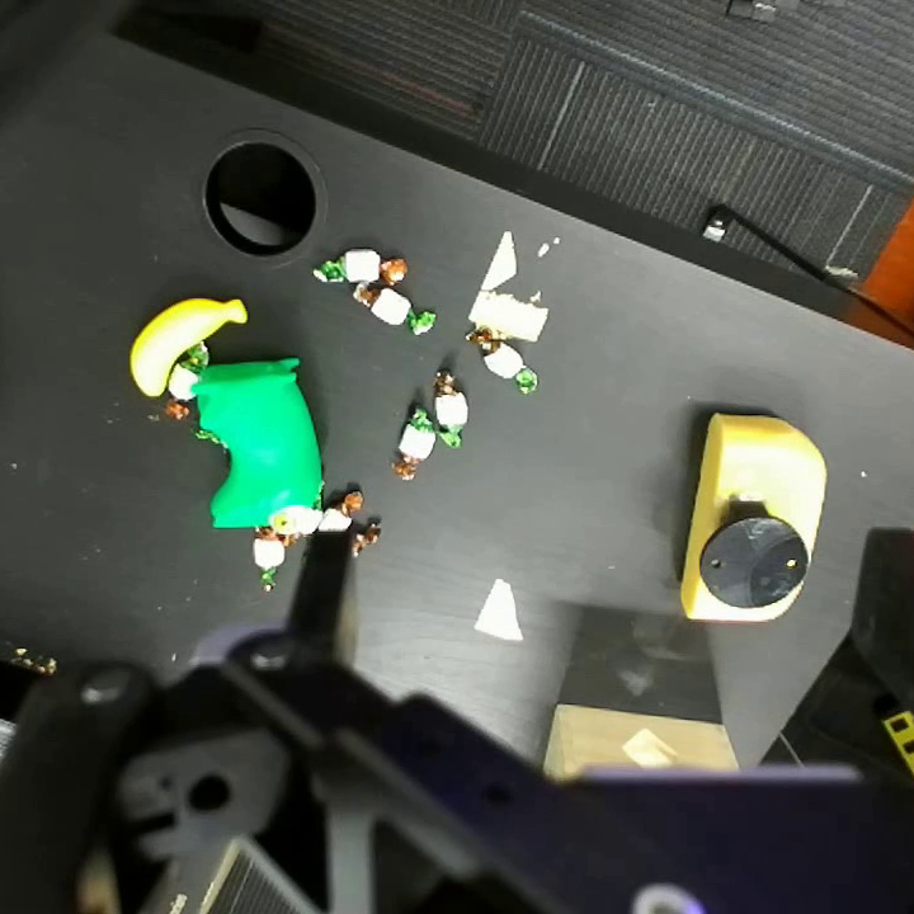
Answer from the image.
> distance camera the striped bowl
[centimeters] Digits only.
Not found
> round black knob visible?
Yes
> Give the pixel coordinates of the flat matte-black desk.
x=587, y=392
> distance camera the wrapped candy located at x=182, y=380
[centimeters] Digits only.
65.3
